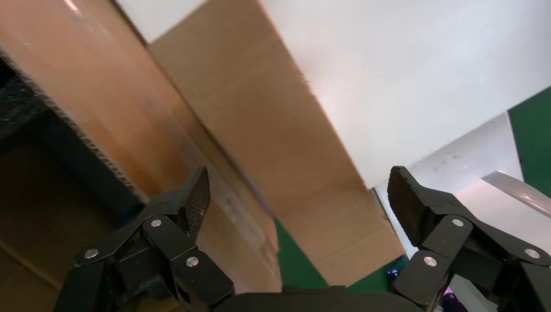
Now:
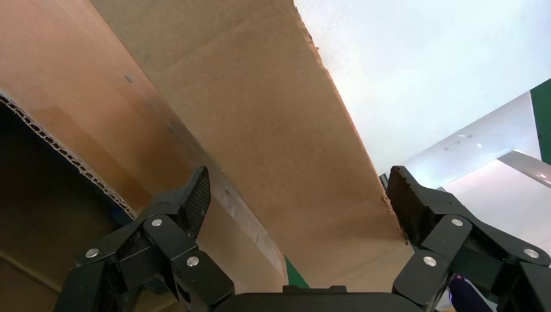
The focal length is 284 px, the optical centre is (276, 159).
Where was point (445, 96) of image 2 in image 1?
[422, 120]
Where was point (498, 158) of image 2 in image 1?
[482, 178]
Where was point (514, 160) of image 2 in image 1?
[498, 180]
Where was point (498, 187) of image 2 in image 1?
[483, 206]
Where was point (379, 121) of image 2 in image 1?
[364, 141]
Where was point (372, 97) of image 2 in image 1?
[357, 120]
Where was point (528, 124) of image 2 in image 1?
[509, 146]
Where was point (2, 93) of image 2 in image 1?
[67, 113]
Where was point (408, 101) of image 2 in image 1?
[389, 124]
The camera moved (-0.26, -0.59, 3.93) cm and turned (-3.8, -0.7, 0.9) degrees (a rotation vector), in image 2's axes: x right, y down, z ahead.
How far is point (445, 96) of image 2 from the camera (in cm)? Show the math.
Same point in image 1: (422, 120)
Lens distortion: small
Corrected for the turn = (422, 120) rotated by (3.8, 0.7, -0.9) degrees = (427, 98)
Disparity in x = 427 - 445 = -18 px
Pixels from centre = 427 - 276 = 151 px
Depth = (focal length * move right - pixels from centre * move ahead) / disparity = (284 * (-0.26) - 151 * 3.93) / (-18) = (-73.84 - 593.43) / (-18) = -667.27 / (-18) = 37.1 cm
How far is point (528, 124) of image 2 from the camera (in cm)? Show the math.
Same point in image 1: (509, 146)
Lens distortion: small
Corrected for the turn = (509, 146) rotated by (3.8, 0.7, -0.9) degrees = (516, 123)
Disparity in x = 516 - 528 = -12 px
Pixels from centre = 516 - 276 = 240 px
Depth = (focal length * move right - pixels from centre * move ahead) / disparity = (284 * (-0.26) - 240 * 3.93) / (-12) = (-73.84 - 943.2) / (-12) = -1017.04 / (-12) = 84.8 cm
